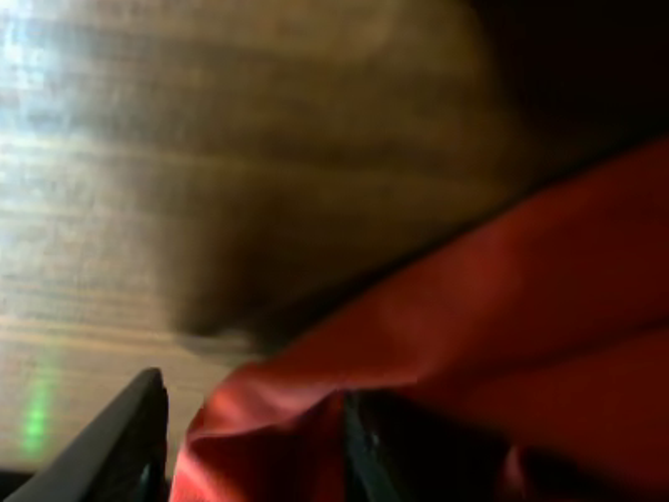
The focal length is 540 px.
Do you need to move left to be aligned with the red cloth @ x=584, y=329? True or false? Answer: False.
